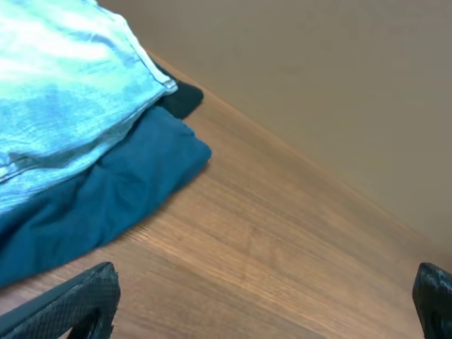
### What is the depth gap between the gripper fingertips and the navy cloth located at (74, 217), along the approach direction only? No need to be exact. Tell me briefly.
13 cm ahead.

### How far do the fingertips need to slide left or right to match up with the navy cloth located at (74, 217)? No need to be exact. Tell me briefly.
15 cm to the left, approximately.

